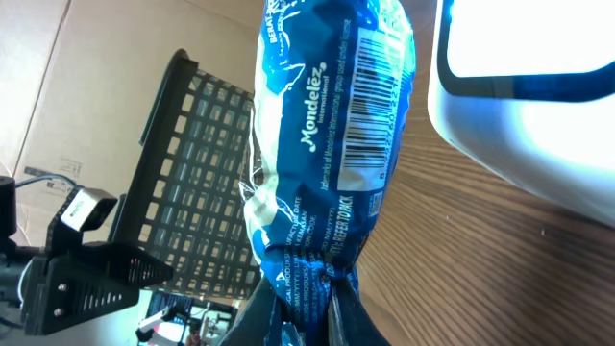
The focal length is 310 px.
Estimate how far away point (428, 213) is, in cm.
19.8
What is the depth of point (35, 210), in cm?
83.5
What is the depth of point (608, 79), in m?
0.06
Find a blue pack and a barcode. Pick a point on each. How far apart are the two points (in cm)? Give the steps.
Blue pack: at (336, 57), depth ≈ 6.9 cm
Barcode: at (379, 57), depth ≈ 7.2 cm
Offset across the image ≈ 1.0 cm
Depth offset = 7.2 - 6.9 = 0.3 cm
Distance = sqrt(offset across the image^2 + depth offset^2) = sqrt(1.0^2 + 0.3^2) = 1.0 cm
